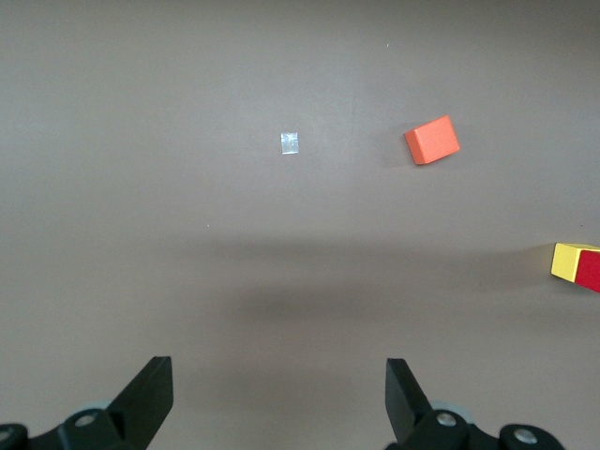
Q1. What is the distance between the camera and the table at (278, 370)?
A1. About 22.7 in.

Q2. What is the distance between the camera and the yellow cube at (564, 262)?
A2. About 20.6 in.

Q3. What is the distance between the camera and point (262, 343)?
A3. About 22.5 in.

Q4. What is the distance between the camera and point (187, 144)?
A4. About 20.8 in.

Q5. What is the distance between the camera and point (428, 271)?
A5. About 21.7 in.

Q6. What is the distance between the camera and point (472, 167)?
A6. About 20.8 in.

